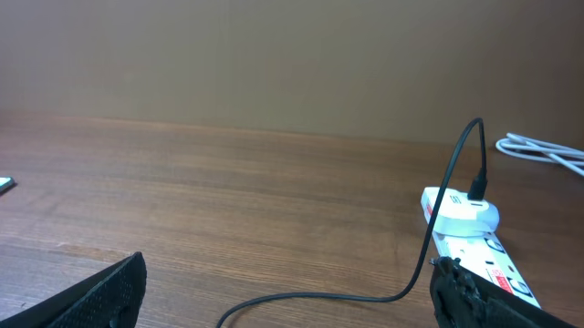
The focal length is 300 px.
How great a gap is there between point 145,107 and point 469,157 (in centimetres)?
67.2

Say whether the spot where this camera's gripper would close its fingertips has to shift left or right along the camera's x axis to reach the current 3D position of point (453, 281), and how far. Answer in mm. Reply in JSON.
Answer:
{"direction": "right", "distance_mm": 46}

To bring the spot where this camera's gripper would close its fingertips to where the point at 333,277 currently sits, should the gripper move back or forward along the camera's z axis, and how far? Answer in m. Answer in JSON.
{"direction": "forward", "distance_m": 0.205}

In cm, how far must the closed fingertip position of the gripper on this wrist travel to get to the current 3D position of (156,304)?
23.2

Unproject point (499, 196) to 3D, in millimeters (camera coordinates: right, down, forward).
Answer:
(313, 49, 436)

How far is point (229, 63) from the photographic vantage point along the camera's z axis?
0.58 metres

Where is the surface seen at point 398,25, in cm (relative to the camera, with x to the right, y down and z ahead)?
(18.7, -23.5, 50.3)

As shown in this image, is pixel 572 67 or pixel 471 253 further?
pixel 572 67

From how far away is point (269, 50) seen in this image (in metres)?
0.56

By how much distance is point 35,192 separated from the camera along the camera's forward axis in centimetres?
41.3

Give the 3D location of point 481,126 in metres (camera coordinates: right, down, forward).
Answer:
(0.190, -0.037, 0.291)

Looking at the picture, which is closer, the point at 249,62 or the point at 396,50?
the point at 396,50

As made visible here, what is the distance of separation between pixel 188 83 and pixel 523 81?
0.63m

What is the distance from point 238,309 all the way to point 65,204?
29.3 centimetres

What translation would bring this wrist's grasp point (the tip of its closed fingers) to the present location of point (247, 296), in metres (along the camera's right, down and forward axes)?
(-0.039, 0.091, 0.184)

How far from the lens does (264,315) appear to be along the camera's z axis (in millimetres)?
262

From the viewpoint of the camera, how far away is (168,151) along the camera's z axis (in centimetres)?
53.5

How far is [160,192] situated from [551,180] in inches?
24.28

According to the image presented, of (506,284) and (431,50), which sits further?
(431,50)

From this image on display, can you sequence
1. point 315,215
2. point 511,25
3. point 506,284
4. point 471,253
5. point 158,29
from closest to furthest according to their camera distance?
1. point 506,284
2. point 471,253
3. point 315,215
4. point 511,25
5. point 158,29

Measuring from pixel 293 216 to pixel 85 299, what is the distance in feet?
1.06

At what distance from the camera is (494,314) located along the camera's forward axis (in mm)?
67

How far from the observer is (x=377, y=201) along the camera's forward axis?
16.38 inches

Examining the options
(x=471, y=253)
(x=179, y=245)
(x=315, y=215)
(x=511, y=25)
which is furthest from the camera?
(x=511, y=25)

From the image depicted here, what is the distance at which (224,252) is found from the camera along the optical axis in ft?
1.07

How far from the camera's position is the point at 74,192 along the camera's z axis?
0.41 m

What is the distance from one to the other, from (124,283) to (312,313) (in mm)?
219
